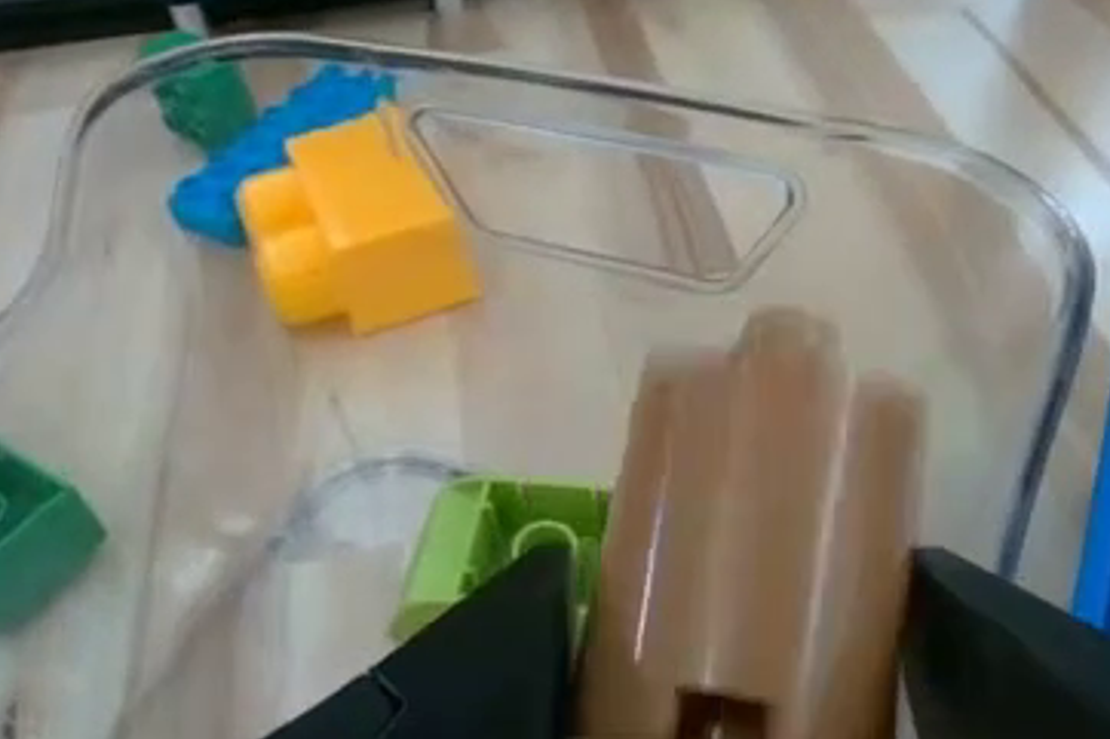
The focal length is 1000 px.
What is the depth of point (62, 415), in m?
0.272
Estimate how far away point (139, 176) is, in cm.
34.8
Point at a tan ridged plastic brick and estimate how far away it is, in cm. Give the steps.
Location: (749, 553)
Edges: (609, 530), (908, 565)
Size in the image = √((908 − 609)² + (565 − 530)²) = 301 px
Real size ≈ 2.8 cm
Depth = focal length × real size / size in the image = 1000 × 2.8 / 301 = 9.3 cm
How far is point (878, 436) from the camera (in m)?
0.095
